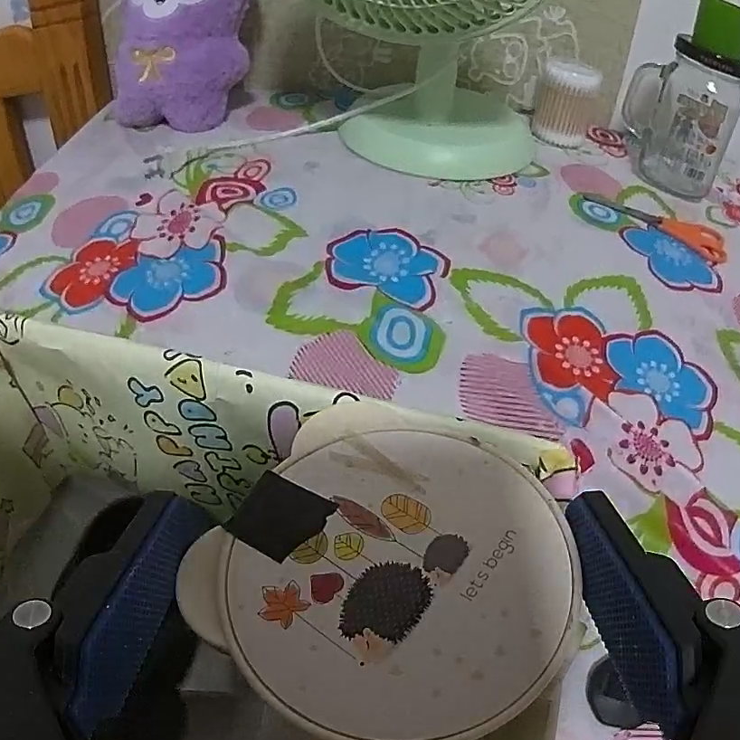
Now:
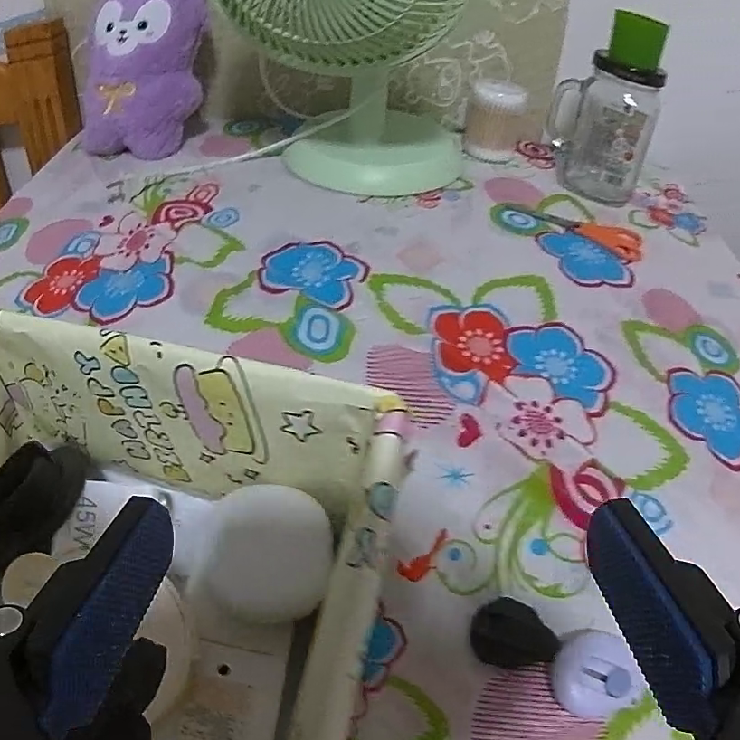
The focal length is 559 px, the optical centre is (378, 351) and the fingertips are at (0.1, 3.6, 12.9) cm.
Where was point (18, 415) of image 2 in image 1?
[48, 442]
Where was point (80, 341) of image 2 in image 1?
[134, 364]
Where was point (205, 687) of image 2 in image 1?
out of view
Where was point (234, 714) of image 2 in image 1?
out of view
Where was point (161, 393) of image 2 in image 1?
[246, 435]
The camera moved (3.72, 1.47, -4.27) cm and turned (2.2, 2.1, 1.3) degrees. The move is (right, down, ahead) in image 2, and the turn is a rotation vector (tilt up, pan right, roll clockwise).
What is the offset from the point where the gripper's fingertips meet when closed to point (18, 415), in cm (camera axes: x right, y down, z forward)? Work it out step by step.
Same point in image 1: (48, 442)
Lens distortion: significant, but it mostly cancels in the depth
With the camera's turn undone = (48, 442) rotated by (-2.2, -2.1, -1.3) degrees = (20, 474)
Shift in y = 474 - 415 = 59 px
Pixels from centre = 474 - 351 = 123 px
Depth = (focal length · move down - pixels from centre · move ahead) / shift = (559 · 1.47 - 123 · (-4.27)) / 59 = (821.73 - (-525.21)) / 59 = 1346.94 / 59 = 22.8 cm
Right of the camera ≈ -17.4 cm
Down from the camera ≈ 3.1 cm
From the fingertips = (right, down, depth) - fingertips = (-17.4, 3.1, 22.8) - (0.1, 3.6, 12.9) = (-17.5, -0.5, 9.9) cm
Between the fingers? no
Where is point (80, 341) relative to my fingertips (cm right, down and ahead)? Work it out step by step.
Same point in image 1: (134, 364)
Lens distortion: significant, but it mostly cancels in the depth
With the camera's turn undone = (134, 364) rotated by (-2.2, -2.1, -1.3) degrees = (109, 392)
Shift in y = 392 - 341 = 51 px
Pixels from centre = 392 - 351 = 41 px
Depth = (focal length · move down - pixels from centre · move ahead) / shift = (559 · 1.47 - 41 · (-4.27)) / 51 = (821.73 - (-175.07)) / 51 = 996.8 / 51 = 19.5 cm
Right of the camera ≈ -11.6 cm
Down from the camera ≈ -0.4 cm
From the fingertips = (right, down, depth) - fingertips = (-11.6, -0.4, 19.5) - (0.1, 3.6, 12.9) = (-11.7, -4.0, 6.6) cm
Between the fingers? no
